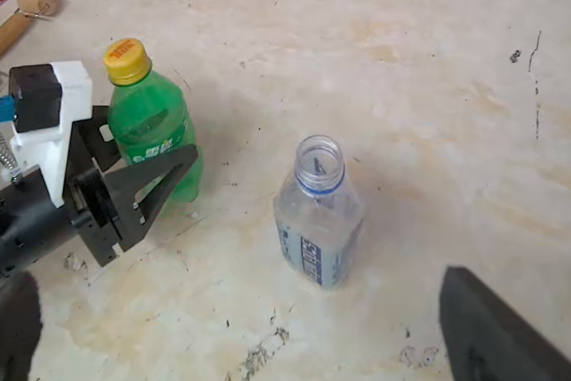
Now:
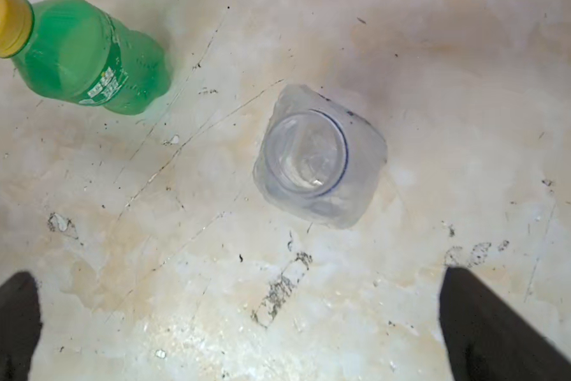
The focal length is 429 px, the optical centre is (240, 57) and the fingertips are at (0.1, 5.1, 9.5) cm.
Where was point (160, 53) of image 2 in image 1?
[200, 148]
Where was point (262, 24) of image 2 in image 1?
[282, 145]
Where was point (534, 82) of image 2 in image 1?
[478, 229]
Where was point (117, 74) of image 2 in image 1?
[173, 147]
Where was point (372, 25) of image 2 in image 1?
[363, 164]
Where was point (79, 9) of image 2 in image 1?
[169, 86]
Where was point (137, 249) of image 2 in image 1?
[137, 299]
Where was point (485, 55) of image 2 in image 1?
[443, 202]
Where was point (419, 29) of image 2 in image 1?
[397, 174]
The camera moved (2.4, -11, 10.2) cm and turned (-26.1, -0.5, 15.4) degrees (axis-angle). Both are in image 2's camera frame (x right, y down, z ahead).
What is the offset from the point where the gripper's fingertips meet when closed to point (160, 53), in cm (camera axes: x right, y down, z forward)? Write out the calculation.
Same point in image 1: (200, 148)
Lens distortion: small, but non-square pixels can throw off triangulation
Depth by eye ~ 34.2 cm
Right of the camera = (x - centre x) * depth / focal length = (160 - 240) * 34.2 / 429 = -6.4 cm
Down from the camera = (y - centre y) * depth / focal length = (53 - 57) * 34.2 / 429 = -0.3 cm
Offset = (right, down, depth) - fingertips = (-6.4, -0.3, 34.2) - (0.1, 5.1, 9.5) = (-6.5, -5.4, 24.7) cm
Would the fingertips close on that exact spot? no
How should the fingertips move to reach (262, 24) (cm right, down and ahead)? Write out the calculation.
Same point in image 1: (282, 145)
Lens distortion: small, but non-square pixels can throw off triangulation
Depth by eye ~ 34.4 cm
Right of the camera ~ 1.8 cm
Down from the camera ~ -2.4 cm
Offset = (right, down, depth) - fingertips = (1.8, -2.4, 34.4) - (0.1, 5.1, 9.5) = (1.7, -7.5, 24.9) cm
Would the fingertips close on that exact spot? no
